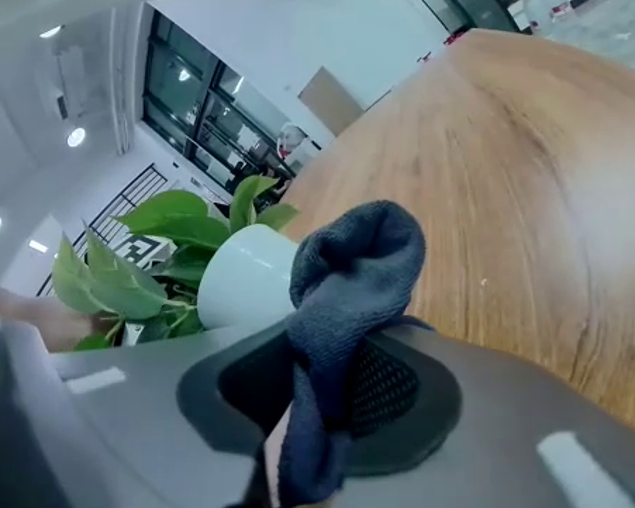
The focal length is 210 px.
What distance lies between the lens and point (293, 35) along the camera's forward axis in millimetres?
1867

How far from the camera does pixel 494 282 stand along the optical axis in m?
0.12

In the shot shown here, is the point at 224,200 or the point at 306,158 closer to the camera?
the point at 306,158

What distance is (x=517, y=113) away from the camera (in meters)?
0.14

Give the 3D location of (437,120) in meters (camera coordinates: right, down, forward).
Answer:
(0.197, -0.210, 0.268)

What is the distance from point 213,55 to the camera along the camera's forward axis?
2495 mm

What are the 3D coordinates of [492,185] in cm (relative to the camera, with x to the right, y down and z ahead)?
(15.7, -5.5, 14.8)

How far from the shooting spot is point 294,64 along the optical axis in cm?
220.4

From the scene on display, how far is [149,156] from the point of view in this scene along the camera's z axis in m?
5.31

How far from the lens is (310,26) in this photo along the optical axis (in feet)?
5.59

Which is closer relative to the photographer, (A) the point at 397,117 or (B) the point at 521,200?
(B) the point at 521,200

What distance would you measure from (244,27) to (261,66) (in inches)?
26.06

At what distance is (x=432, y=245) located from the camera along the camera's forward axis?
0.18m

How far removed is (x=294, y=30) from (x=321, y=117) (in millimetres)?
1318

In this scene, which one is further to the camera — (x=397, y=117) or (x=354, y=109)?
(x=354, y=109)

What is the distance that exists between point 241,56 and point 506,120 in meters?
3.82

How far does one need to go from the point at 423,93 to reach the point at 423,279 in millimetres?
473
